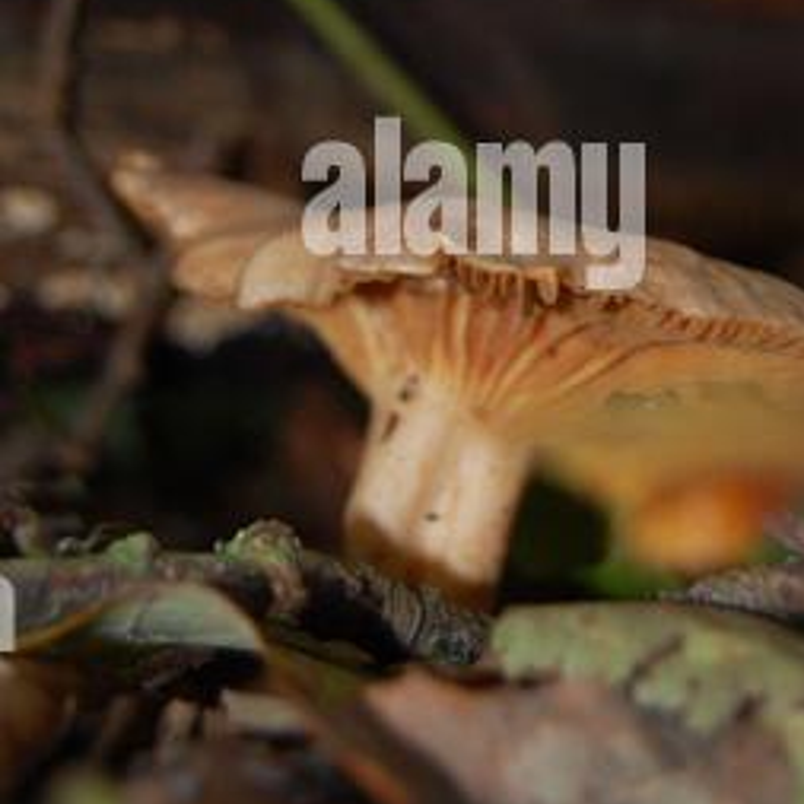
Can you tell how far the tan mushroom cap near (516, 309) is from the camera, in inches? 10.4
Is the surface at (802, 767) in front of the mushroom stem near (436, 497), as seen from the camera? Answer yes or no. Yes.
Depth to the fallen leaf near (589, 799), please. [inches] 7.6
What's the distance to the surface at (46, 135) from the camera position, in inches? 14.8
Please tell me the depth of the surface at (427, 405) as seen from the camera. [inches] 11.5
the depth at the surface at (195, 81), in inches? 15.6
